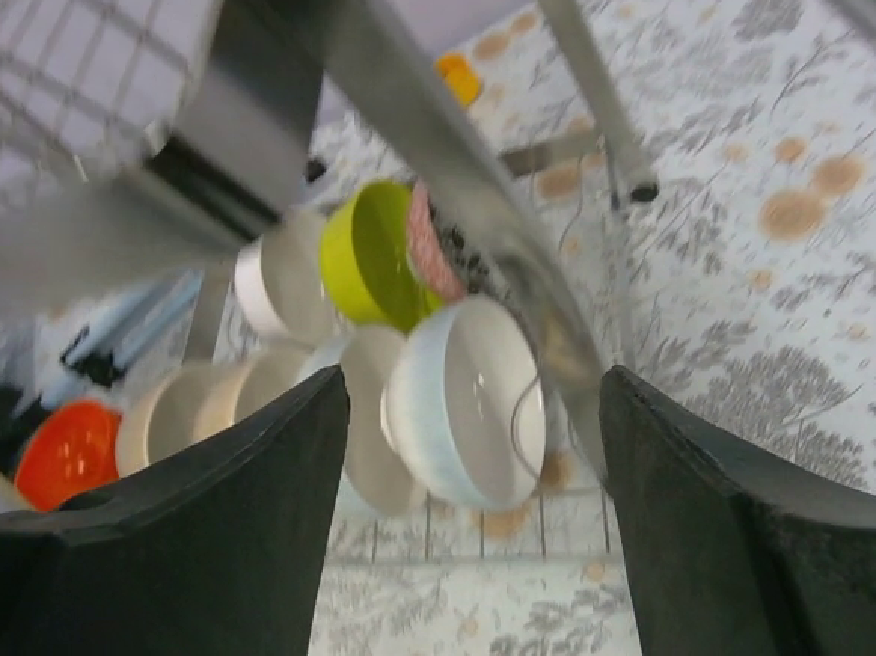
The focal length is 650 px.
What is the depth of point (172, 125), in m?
0.100
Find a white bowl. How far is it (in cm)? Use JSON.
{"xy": [462, 380], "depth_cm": 34.8}
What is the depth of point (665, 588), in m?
0.097
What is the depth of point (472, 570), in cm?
42.9
